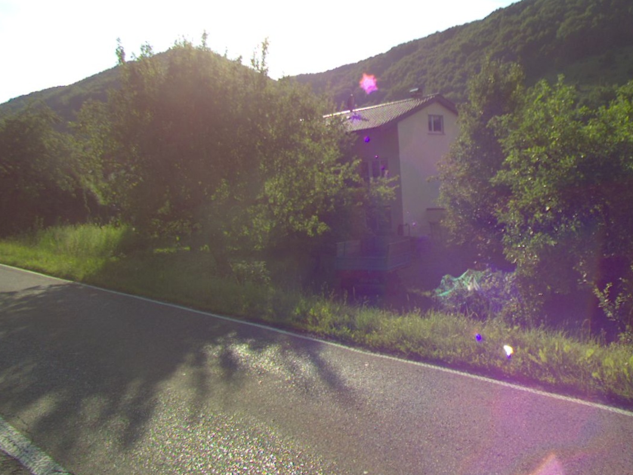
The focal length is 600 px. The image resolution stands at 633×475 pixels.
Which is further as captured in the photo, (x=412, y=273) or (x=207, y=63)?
(x=412, y=273)

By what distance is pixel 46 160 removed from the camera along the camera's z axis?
114 ft

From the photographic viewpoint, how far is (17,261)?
50.9ft

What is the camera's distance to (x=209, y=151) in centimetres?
1422

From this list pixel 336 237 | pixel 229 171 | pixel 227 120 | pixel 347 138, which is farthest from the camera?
pixel 347 138

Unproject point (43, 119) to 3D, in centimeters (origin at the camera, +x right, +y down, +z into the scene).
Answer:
(-1368, -587, 3185)

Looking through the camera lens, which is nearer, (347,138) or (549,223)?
(549,223)

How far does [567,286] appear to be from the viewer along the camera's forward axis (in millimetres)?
7637

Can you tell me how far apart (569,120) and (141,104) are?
10251mm

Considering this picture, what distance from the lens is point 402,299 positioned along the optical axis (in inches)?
713

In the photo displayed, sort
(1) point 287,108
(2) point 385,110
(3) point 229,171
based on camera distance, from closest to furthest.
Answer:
(3) point 229,171 → (1) point 287,108 → (2) point 385,110

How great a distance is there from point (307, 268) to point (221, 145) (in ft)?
34.4

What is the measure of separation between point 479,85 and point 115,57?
41.6 feet

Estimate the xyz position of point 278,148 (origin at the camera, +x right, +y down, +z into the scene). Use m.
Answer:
(-0.95, -2.27, 15.69)

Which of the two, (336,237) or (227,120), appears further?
(336,237)

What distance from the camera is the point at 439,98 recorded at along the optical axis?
3434 centimetres

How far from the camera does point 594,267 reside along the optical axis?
695cm

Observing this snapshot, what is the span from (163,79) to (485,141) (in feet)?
37.8

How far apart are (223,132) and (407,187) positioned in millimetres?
19015

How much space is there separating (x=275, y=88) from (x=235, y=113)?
2935 mm

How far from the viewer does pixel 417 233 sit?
33862mm

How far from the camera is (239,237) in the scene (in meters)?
14.4

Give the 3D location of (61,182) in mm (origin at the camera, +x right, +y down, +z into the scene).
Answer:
(-12859, -2770, 32259)
